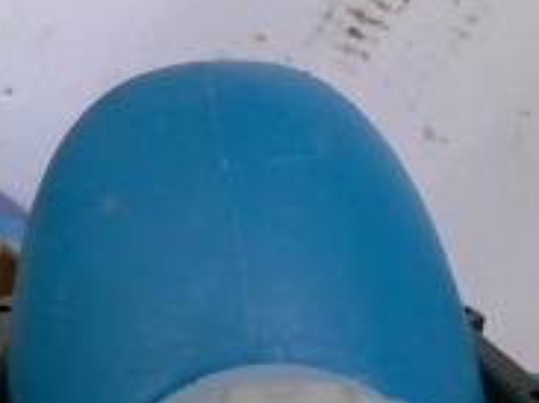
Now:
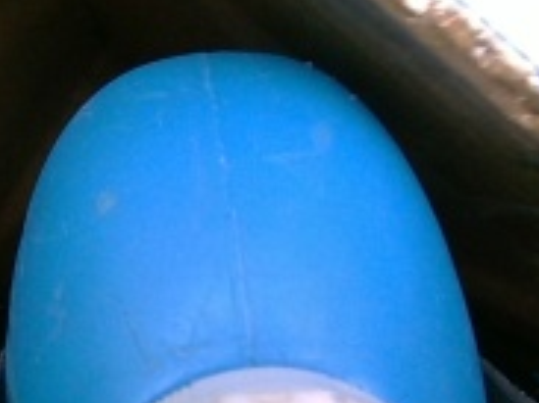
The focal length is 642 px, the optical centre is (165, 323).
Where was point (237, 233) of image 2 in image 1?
moved
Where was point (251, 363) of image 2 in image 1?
moved
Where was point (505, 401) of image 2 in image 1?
on the gripper
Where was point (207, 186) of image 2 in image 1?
moved
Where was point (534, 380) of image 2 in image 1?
on the gripper
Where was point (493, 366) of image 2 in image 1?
on the gripper
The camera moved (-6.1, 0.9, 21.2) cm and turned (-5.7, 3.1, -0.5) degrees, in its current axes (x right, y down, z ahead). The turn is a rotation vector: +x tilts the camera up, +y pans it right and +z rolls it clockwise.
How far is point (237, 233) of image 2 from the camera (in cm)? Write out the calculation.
Same point in image 1: it moved, so can't triangulate
Estimated depth: about 7.7 cm
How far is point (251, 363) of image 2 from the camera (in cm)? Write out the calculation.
Same point in image 1: it moved, so can't triangulate
Estimated depth: about 7.1 cm
